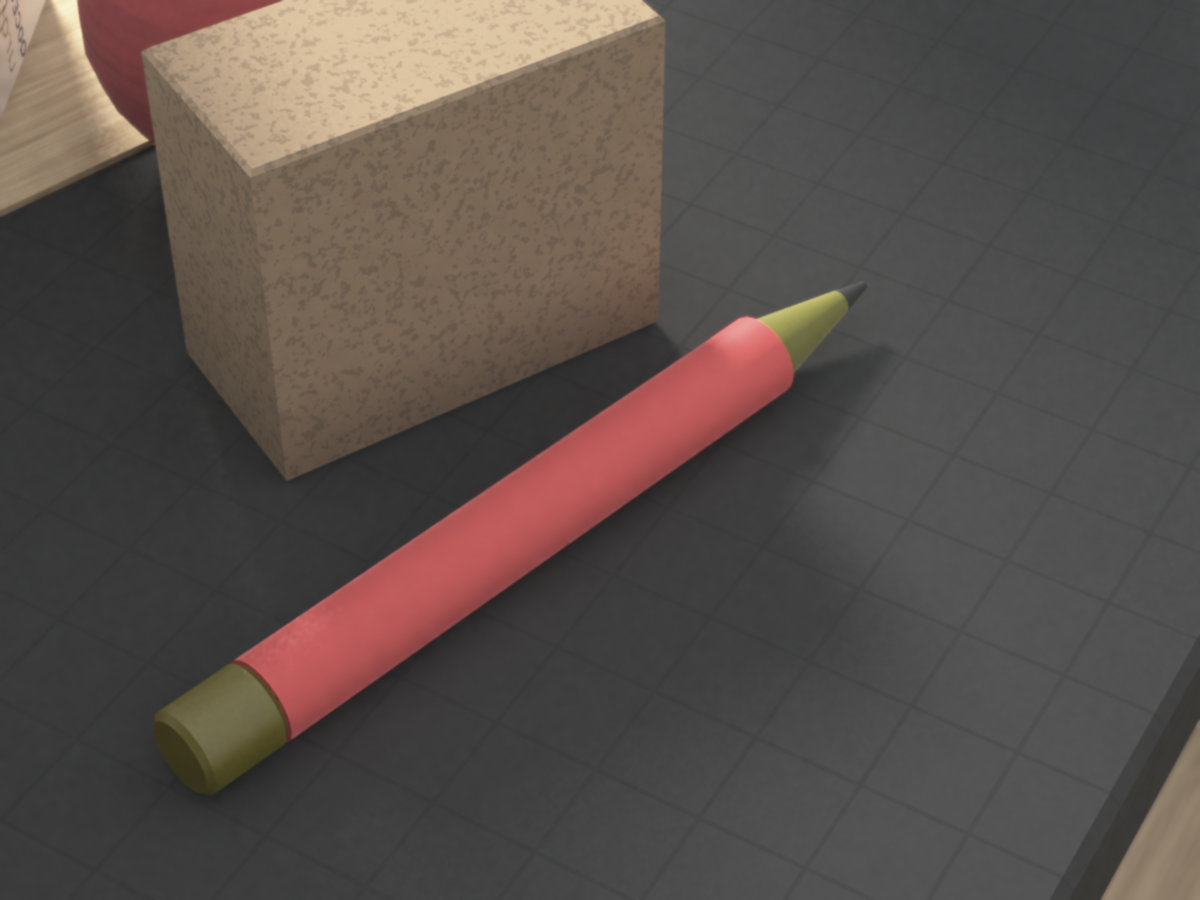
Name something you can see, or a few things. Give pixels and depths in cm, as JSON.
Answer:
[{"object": "box", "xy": [405, 203], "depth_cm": 38.5}]

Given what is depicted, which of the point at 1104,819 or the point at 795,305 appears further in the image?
the point at 795,305

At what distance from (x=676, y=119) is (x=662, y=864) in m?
0.169

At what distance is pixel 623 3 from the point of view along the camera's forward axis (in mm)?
394

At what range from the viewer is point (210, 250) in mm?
395

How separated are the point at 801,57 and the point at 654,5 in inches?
1.29

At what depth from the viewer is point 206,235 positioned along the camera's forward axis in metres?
0.394

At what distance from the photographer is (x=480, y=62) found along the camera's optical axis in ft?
1.256

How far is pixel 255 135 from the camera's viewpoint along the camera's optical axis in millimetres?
370

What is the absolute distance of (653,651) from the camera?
0.384 metres

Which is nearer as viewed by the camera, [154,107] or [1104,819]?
[1104,819]

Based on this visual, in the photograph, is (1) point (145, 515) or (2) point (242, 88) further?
(1) point (145, 515)

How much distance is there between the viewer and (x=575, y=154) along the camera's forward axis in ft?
1.309

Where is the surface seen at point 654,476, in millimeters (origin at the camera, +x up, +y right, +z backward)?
(-4, 9, -401)

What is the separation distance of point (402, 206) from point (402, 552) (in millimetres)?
52

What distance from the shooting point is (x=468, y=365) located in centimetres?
41.5

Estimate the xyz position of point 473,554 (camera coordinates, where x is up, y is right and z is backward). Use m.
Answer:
(-0.016, -0.019, -0.380)

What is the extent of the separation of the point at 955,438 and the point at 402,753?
0.108 m
